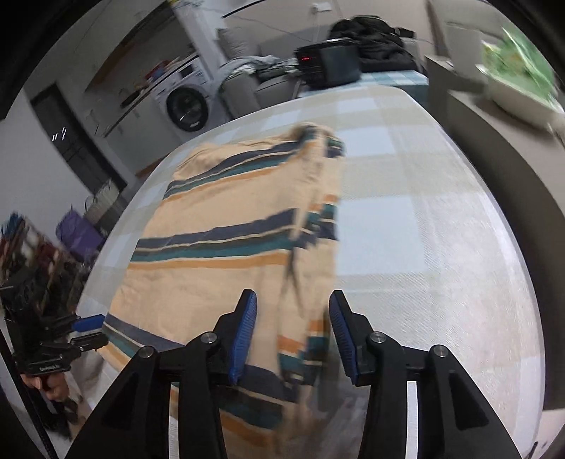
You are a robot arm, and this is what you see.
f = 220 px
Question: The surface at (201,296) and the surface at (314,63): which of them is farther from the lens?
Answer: surface at (314,63)

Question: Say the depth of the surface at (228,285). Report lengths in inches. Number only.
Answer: 6.3

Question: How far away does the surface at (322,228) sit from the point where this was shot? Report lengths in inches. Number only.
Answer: 6.7

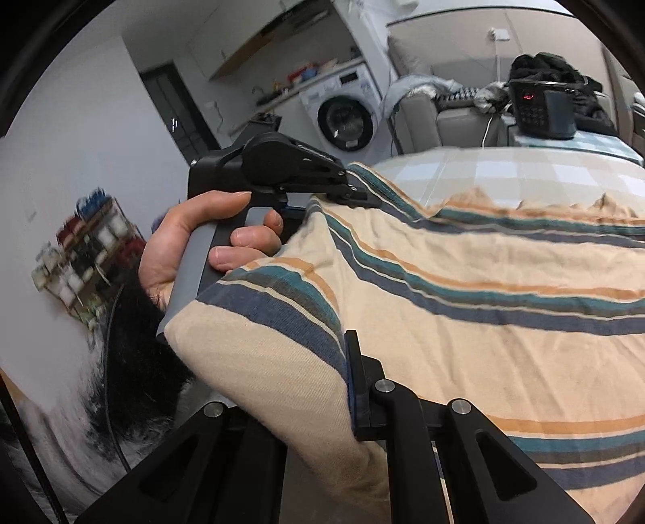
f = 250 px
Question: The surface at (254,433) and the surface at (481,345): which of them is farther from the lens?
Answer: surface at (481,345)

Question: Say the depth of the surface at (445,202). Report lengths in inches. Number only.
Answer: 10.6

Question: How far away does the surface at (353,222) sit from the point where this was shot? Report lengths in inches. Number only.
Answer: 10.3

